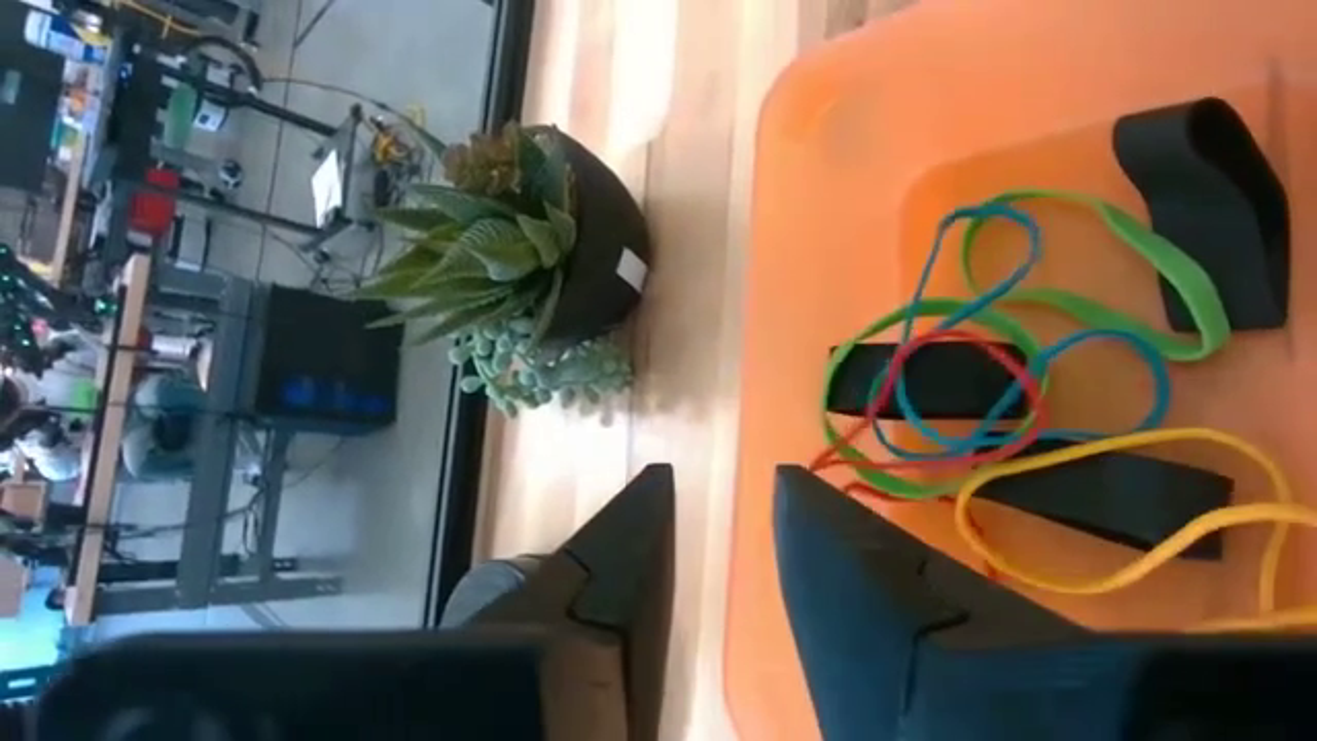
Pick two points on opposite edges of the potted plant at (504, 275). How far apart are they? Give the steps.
Physical size ~ 11.6 cm
Edge pixels: (487, 391), (527, 128)
Apparent size = sqrt((527 - 487)**2 + (391 - 128)**2) = 266 px
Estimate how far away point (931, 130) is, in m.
0.20
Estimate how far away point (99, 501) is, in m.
2.29
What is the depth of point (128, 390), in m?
2.27
